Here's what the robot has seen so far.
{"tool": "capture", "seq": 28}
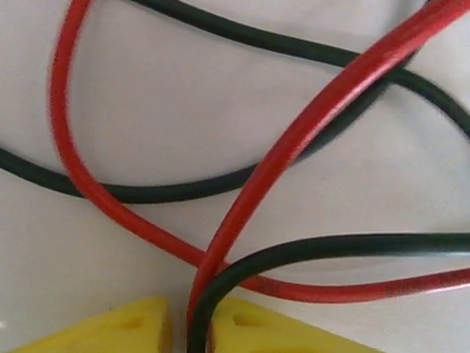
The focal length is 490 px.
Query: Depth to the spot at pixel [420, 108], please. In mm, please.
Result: 97
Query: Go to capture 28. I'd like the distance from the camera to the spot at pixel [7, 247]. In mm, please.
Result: 86
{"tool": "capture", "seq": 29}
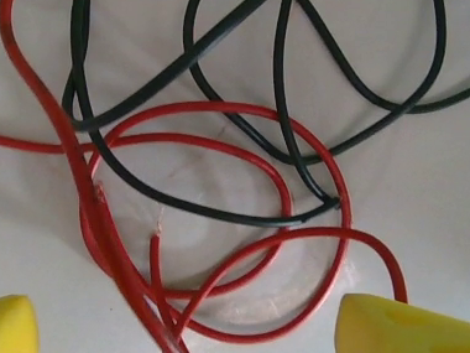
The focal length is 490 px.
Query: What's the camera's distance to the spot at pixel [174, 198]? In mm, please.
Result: 161
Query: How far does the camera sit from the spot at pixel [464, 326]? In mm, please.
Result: 81
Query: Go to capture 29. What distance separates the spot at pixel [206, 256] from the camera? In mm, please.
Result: 169
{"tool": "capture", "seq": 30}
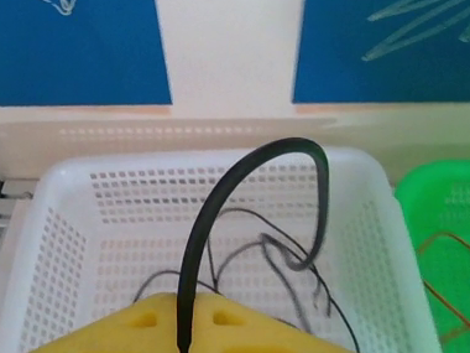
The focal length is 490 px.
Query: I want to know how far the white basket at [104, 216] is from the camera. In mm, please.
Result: 545
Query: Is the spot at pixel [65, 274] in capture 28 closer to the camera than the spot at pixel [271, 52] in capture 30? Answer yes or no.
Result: yes
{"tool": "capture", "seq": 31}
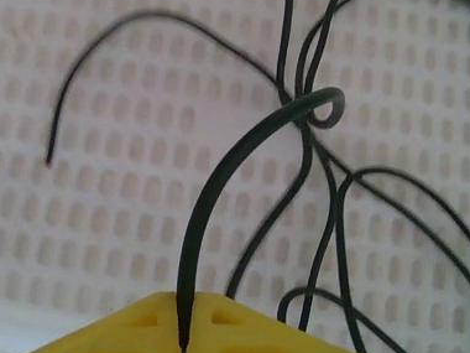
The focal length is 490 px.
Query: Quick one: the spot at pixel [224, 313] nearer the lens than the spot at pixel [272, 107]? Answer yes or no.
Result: yes
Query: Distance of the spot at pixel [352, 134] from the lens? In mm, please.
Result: 216
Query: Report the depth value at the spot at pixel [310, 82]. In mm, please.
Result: 212
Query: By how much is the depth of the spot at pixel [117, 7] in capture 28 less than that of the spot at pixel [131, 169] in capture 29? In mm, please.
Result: 77
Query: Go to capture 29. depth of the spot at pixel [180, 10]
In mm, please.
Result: 157
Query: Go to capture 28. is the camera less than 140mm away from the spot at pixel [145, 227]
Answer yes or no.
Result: yes
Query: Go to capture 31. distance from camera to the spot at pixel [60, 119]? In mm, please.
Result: 196
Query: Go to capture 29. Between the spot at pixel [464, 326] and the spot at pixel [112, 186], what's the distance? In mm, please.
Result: 109
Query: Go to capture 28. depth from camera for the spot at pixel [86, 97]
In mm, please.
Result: 84
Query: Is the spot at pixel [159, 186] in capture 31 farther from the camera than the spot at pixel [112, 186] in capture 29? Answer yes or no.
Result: yes
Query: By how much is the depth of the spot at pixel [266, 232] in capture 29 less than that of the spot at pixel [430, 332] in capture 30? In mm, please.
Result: 232
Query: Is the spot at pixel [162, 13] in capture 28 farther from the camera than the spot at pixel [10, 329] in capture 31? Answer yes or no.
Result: no
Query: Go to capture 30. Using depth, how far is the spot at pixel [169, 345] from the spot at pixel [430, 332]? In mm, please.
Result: 381
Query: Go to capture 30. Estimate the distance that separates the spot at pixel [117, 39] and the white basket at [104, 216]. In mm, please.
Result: 208
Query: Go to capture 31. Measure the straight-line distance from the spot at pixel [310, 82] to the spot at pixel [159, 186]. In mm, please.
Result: 79
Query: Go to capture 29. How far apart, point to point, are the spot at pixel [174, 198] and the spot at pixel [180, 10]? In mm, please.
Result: 63
